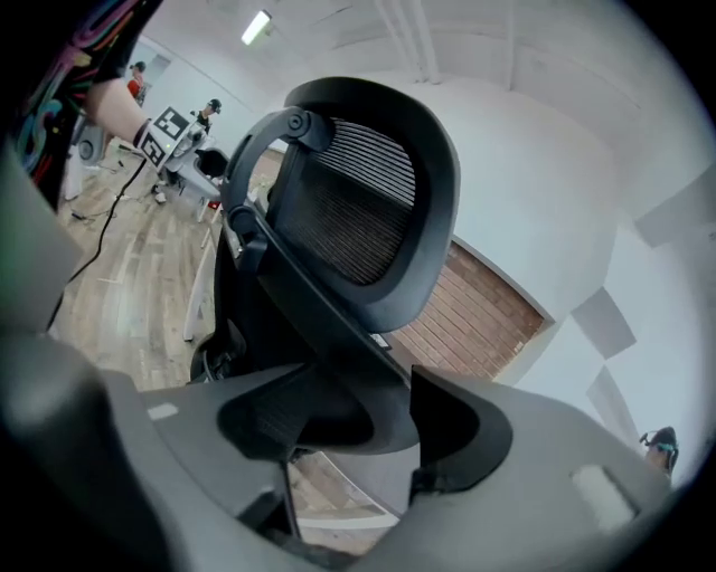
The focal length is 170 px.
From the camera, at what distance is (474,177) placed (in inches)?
30.25

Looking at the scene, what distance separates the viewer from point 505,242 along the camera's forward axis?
681mm

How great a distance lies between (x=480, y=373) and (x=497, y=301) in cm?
40.2

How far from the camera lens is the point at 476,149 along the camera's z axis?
30.21 inches

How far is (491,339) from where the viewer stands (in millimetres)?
738

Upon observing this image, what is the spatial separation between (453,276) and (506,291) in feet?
0.981

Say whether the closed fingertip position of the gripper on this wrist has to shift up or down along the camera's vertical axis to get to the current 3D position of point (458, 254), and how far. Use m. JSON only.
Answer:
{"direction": "up", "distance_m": 0.223}

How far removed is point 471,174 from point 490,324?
0.855m

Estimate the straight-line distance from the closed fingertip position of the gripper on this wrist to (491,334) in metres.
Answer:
0.967

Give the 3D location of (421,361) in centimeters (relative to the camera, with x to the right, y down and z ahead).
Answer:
(34.6, 44.9, 89.7)

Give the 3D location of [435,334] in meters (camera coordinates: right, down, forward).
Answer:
(0.417, 0.284, 0.880)

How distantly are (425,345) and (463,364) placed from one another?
23.8 centimetres

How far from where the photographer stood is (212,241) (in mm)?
586

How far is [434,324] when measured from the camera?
2.919 ft

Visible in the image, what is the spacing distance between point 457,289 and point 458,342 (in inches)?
11.36

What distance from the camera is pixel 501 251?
688 mm

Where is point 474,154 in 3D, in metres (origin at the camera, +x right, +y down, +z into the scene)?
(0.702, -0.802, 0.770)

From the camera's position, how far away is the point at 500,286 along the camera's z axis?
0.747 m

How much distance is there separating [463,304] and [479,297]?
0.093 meters

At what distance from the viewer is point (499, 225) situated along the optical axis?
69.7 centimetres

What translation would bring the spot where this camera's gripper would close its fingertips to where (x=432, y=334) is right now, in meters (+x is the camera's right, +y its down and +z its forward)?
(0.407, 0.232, 0.782)
